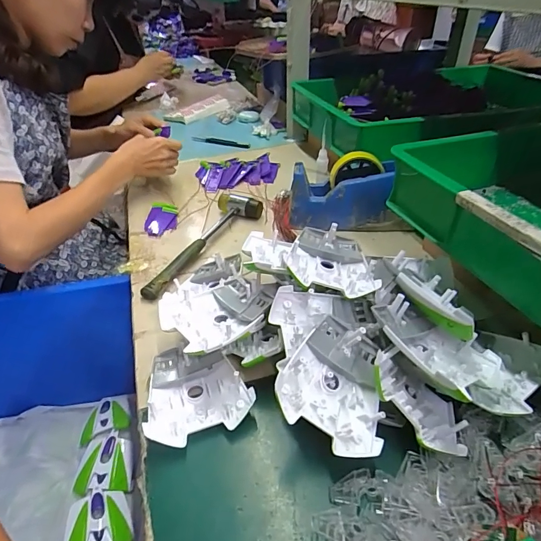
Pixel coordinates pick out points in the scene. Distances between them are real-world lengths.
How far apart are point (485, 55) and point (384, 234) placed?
4.200 ft

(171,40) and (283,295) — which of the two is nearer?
(283,295)

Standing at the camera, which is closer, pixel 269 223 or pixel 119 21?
pixel 269 223

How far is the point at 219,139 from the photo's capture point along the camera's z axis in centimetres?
100.6

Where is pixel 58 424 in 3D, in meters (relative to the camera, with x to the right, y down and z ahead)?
(-0.399, 0.291, 0.742)

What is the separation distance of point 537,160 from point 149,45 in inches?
99.15

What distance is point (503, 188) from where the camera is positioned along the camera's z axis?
1.786 ft

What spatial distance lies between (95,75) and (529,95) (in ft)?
3.688

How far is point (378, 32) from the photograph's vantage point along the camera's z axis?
3.424ft

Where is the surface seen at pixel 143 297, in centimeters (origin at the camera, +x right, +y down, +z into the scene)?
(-17.2, 3.7, 53.1)

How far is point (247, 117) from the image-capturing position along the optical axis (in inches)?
45.30

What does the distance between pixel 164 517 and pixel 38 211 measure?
466 millimetres

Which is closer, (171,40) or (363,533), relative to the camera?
(363,533)

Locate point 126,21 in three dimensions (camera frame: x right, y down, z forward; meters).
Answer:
(-0.500, -0.862, 1.365)

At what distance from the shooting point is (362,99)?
2.691 ft

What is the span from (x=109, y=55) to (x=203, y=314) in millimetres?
1123

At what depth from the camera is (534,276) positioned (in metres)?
0.398

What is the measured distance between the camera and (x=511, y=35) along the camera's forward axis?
1458mm

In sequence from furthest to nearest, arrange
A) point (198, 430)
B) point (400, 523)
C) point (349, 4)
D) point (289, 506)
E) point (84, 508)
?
point (349, 4)
point (84, 508)
point (198, 430)
point (289, 506)
point (400, 523)

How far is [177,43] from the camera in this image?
2.223m

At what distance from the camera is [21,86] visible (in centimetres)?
62.4

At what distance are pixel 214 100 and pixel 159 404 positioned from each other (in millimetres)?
1092

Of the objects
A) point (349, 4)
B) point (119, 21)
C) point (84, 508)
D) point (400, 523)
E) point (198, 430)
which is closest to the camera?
point (400, 523)
